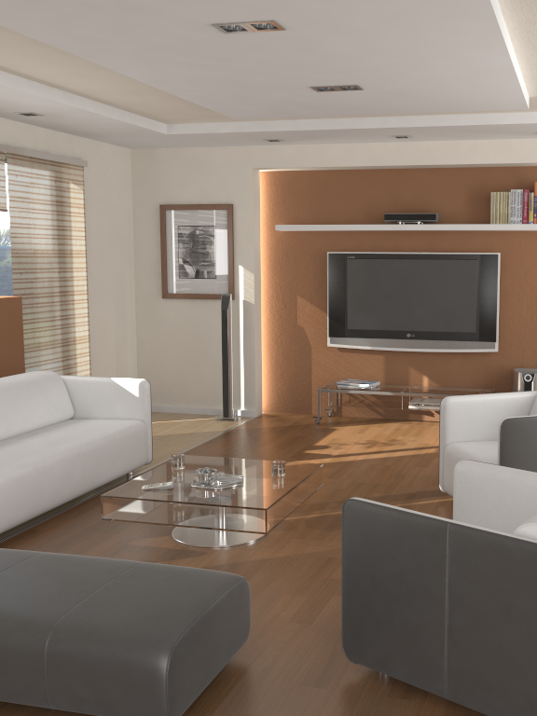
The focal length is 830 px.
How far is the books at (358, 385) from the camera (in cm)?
756.4
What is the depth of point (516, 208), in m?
7.158
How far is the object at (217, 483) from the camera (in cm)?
445.2
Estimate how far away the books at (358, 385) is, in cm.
756.5
